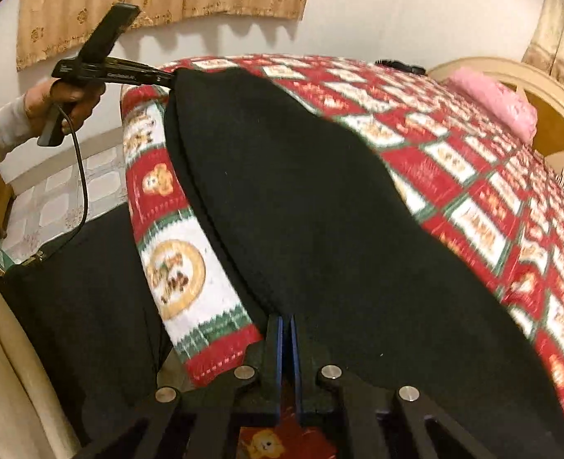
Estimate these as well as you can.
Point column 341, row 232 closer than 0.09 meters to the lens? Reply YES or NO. NO
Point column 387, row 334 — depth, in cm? 12.2 centimeters
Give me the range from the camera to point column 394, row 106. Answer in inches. 16.7 inches
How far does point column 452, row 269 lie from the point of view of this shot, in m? 0.149 meters
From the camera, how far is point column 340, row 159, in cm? 20.7 centimeters
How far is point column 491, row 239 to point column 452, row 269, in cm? 12.3 centimeters
